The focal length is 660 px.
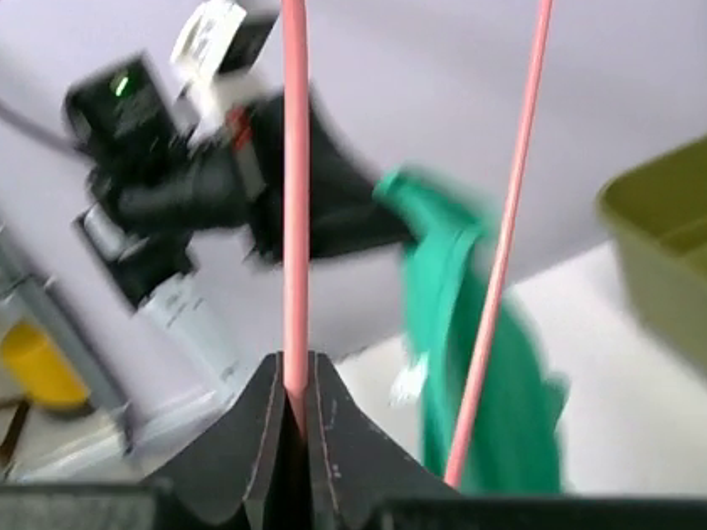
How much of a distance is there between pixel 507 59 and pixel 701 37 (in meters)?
0.284

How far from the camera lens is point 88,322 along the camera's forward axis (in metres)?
0.897

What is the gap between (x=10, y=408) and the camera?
260.8 centimetres

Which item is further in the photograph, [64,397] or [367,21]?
[64,397]

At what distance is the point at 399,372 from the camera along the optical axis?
2.959 feet

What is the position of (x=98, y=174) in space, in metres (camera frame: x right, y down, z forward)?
(-0.179, -0.064, 0.449)

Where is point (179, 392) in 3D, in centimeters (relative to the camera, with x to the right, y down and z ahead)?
(-26.9, 19.8, 98.9)

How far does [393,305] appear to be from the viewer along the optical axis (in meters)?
1.014

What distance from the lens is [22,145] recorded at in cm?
77.5

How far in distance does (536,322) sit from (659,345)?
155mm

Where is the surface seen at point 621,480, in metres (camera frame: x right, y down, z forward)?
(0.263, 0.213, 0.657)

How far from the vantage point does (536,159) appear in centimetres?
96.9

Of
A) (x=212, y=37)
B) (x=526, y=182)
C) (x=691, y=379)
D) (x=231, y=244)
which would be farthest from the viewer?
(x=526, y=182)

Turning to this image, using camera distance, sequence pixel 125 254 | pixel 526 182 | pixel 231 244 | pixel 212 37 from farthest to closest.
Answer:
pixel 526 182 → pixel 231 244 → pixel 125 254 → pixel 212 37

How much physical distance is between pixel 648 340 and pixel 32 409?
2452 mm

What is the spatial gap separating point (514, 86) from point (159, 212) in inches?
24.72

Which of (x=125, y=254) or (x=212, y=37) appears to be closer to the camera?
(x=212, y=37)

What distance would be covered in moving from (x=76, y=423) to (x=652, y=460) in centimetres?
219.0

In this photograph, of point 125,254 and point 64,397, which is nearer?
point 125,254

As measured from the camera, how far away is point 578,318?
2.860 feet

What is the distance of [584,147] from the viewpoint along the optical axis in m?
0.980

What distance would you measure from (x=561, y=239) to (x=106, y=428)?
0.765 m

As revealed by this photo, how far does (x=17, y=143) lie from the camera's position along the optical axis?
773 mm
